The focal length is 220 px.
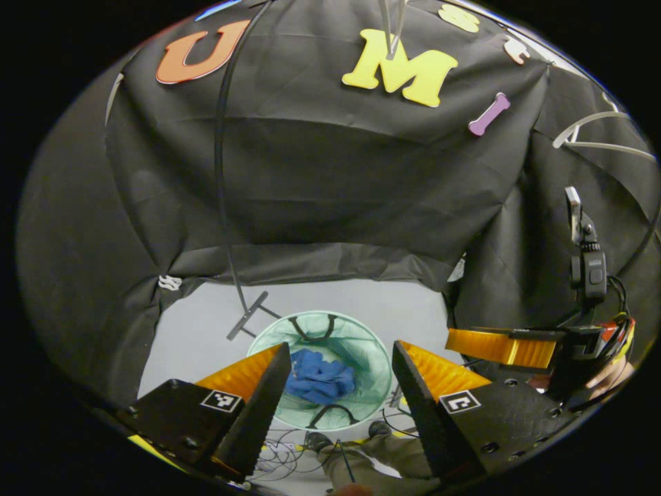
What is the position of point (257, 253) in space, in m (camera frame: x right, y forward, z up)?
(-0.367, 1.054, -0.032)

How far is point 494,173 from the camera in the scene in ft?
2.255

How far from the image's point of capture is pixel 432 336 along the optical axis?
1.086 meters

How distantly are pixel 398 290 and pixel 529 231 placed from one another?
2.741 feet

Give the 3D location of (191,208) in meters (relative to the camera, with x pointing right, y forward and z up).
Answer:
(-0.510, 0.678, 0.166)

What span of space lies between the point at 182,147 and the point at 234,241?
1.728 ft

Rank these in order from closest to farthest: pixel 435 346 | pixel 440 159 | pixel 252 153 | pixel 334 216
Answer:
pixel 252 153 < pixel 440 159 < pixel 334 216 < pixel 435 346

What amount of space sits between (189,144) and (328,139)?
41.7 centimetres

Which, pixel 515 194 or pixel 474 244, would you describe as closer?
pixel 515 194

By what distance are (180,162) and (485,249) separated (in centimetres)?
135.3

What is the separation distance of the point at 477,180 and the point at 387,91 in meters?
0.561

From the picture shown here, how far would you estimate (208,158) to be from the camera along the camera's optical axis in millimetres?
534

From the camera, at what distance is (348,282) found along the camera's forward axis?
1.253 m

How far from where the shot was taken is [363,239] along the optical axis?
3.428ft

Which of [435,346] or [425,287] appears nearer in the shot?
[435,346]

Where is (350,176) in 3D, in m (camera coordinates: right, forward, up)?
(0.063, 0.706, 0.277)

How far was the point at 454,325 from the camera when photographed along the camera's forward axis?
45.40 inches

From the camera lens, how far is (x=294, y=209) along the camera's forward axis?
80.3cm

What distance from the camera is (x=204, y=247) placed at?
2.888 ft

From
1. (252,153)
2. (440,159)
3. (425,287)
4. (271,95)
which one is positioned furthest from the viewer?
(425,287)

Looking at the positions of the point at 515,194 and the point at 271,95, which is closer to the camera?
the point at 271,95

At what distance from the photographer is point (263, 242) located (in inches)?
37.74

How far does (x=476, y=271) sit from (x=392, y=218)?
59.5 centimetres
